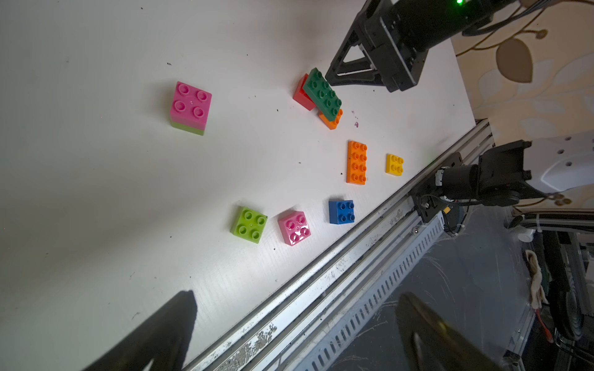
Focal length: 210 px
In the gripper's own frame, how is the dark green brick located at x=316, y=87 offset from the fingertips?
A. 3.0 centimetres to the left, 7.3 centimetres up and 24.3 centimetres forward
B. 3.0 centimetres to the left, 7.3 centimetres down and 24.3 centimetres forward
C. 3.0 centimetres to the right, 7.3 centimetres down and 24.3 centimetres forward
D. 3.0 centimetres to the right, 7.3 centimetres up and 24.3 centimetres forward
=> D. 3.0 centimetres to the right, 7.3 centimetres up and 24.3 centimetres forward
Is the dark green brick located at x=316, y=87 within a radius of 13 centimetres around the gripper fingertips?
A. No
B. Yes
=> A. No
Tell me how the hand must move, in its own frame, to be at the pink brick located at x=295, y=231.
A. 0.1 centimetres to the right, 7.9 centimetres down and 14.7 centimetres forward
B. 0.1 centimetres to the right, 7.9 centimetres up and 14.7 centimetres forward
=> A. 0.1 centimetres to the right, 7.9 centimetres down and 14.7 centimetres forward
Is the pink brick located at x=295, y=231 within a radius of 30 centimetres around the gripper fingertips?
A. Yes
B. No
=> A. Yes
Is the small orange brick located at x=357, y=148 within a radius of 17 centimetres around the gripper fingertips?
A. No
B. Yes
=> A. No
